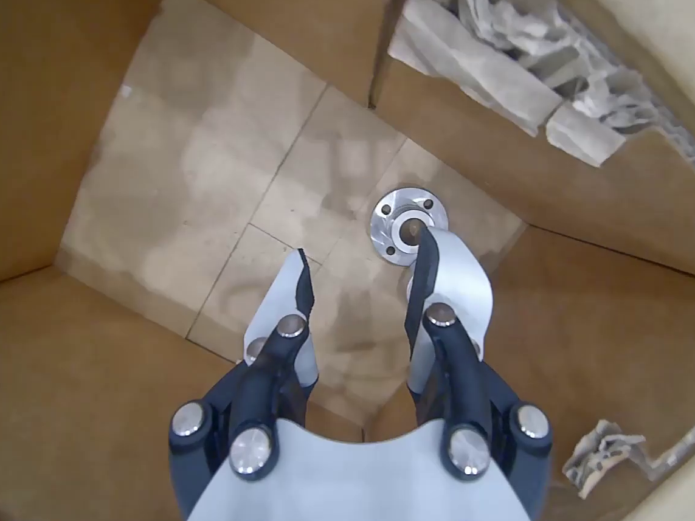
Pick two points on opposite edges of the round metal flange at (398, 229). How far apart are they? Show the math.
Real size ~ 5.9 cm
Endpoints: (377, 251), (433, 194)
Apparent size = sqrt((433 - 377)**2 + (251 - 194)**2) = 80 px
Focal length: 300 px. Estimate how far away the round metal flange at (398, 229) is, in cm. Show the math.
Depth = focal length * real size / apparent size = 300 * 5.9 / 80 = 22.1 cm
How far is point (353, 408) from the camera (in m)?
0.259
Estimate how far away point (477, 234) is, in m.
0.225
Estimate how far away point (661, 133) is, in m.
0.064
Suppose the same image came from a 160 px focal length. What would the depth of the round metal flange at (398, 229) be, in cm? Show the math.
Depth = focal length * real size / apparent size = 160 * 5.9 / 80 = 11.8 cm
